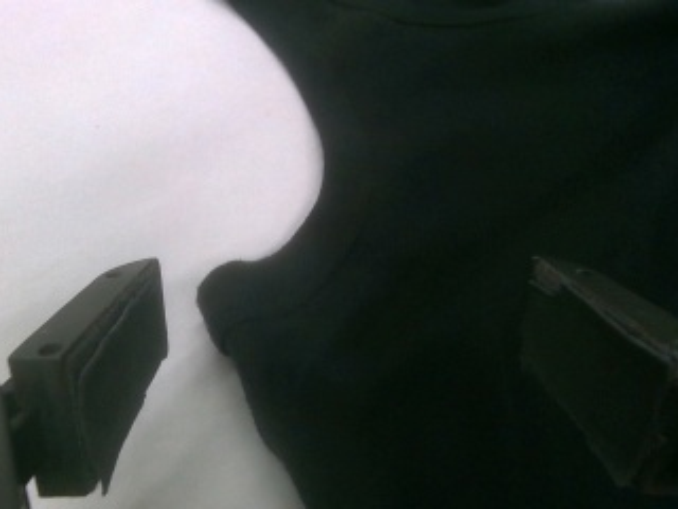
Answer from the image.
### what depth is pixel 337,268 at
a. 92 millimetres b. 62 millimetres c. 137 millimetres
c. 137 millimetres

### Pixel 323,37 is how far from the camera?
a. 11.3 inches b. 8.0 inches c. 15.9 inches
b. 8.0 inches

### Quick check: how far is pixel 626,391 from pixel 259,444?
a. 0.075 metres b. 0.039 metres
a. 0.075 metres

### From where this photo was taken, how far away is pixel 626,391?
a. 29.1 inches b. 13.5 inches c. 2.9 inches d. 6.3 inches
c. 2.9 inches

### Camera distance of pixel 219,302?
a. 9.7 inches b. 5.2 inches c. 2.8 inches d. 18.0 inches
b. 5.2 inches

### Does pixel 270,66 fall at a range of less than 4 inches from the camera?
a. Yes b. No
b. No

